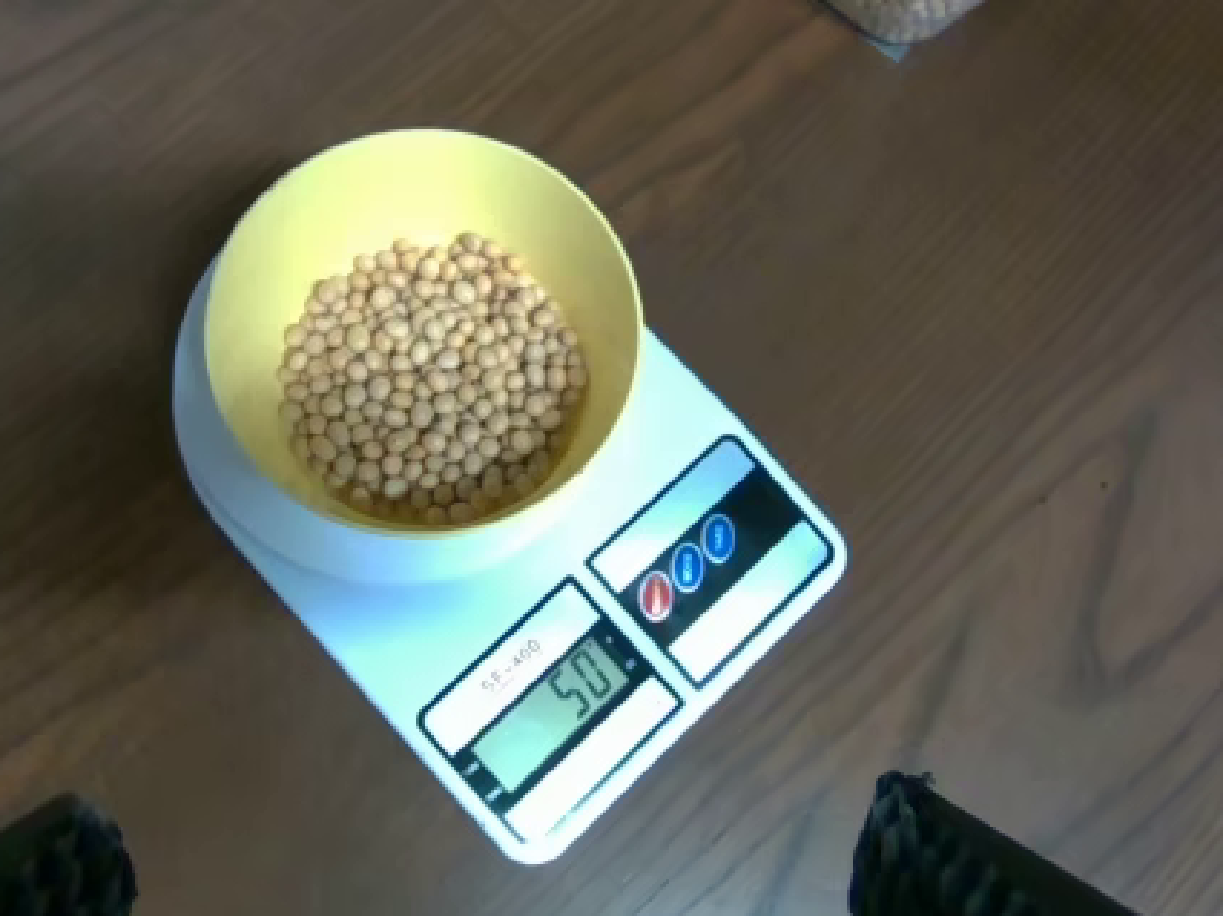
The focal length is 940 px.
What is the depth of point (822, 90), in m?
0.373
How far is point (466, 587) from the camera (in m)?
0.297
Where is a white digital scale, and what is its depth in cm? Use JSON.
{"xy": [538, 650], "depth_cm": 29.6}
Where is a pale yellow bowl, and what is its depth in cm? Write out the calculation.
Location: (417, 185)
Opposite edges: (209, 308), (637, 356)
Size in the image = sqrt((637 - 209)^2 + (356 - 308)^2) = 431 px
Real size ≈ 11.9 cm
Depth = focal length * real size / size in the image = 940 * 11.9 / 431 = 26.0 cm
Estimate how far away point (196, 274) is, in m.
0.346
